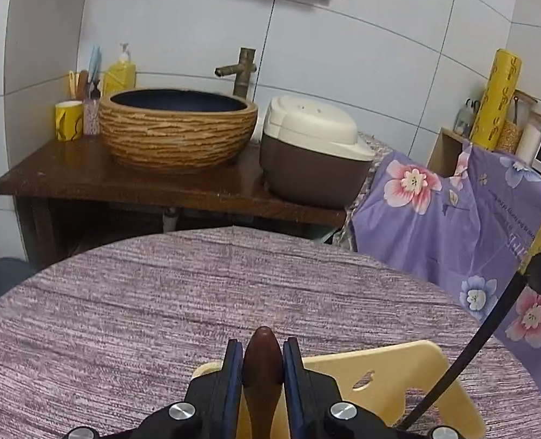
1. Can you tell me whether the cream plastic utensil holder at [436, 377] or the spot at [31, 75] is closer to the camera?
The cream plastic utensil holder at [436, 377]
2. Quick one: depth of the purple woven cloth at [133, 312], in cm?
Around 34.1 centimetres
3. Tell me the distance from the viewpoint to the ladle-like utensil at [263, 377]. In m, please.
Around 0.106 metres
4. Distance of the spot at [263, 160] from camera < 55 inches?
Yes
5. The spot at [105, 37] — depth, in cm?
Around 84.5 centimetres
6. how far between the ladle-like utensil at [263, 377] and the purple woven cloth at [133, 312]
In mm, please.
Around 284 millimetres
